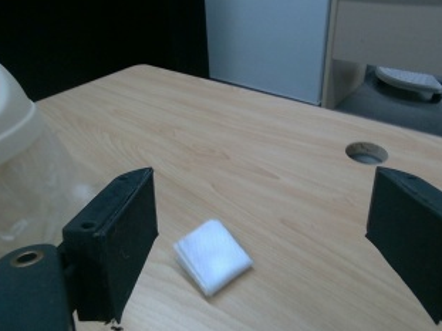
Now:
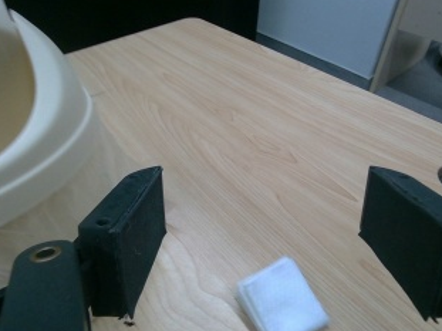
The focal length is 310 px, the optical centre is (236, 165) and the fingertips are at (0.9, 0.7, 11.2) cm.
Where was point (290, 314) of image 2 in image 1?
[218, 259]
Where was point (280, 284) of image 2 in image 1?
[208, 239]
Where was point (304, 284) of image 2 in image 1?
[229, 237]
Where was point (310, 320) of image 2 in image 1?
[235, 262]
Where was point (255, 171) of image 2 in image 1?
[193, 169]
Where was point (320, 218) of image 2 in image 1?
[248, 194]
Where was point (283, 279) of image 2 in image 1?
[210, 235]
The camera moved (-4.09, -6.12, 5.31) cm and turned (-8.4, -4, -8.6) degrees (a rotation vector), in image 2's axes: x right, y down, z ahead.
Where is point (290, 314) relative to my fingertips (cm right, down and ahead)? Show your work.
In image 1: (218, 259)
Lens distortion: small
With the camera's turn undone = (218, 259) rotated by (8.4, 4, 8.6) degrees = (230, 209)
Shift in y = 209 - 314 = -105 px
Pixels from centre = 209 - 165 = 44 px
Depth = (focal length * move down - pixels from centre * move ahead) / shift = (310 * (-6.12) - 44 * 5.31) / (-105) = (-1897.2 - 233.64) / (-105) = -2130.84 / (-105) = 20.3 cm
Right of the camera = (x - centre x) * depth / focal length = (290 - 236) * 20.3 / 310 = 3.5 cm
Down from the camera = (y - centre y) * depth / focal length = (314 - 165) * 20.3 / 310 = 9.8 cm
Offset = (right, down, depth) - fingertips = (3.5, 9.8, 20.3) - (0.9, 0.7, 11.2) = (2.6, 9.1, 9.1) cm
Between the fingers? no
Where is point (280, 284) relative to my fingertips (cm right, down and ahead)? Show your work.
In image 1: (208, 239)
Lens distortion: small
With the camera's turn undone = (208, 239) rotated by (8.4, 4, 8.6) degrees = (223, 189)
Shift in y = 189 - 284 = -95 px
Pixels from centre = 189 - 165 = 24 px
Depth = (focal length * move down - pixels from centre * move ahead) / shift = (310 * (-6.12) - 24 * 5.31) / (-95) = (-1897.2 - 127.44) / (-95) = -2024.64 / (-95) = 21.3 cm
Right of the camera = (x - centre x) * depth / focal length = (280 - 236) * 21.3 / 310 = 3.0 cm
Down from the camera = (y - centre y) * depth / focal length = (284 - 165) * 21.3 / 310 = 8.2 cm
Offset = (right, down, depth) - fingertips = (3.0, 8.2, 21.3) - (0.9, 0.7, 11.2) = (2.1, 7.5, 10.1) cm
Between the fingers? no
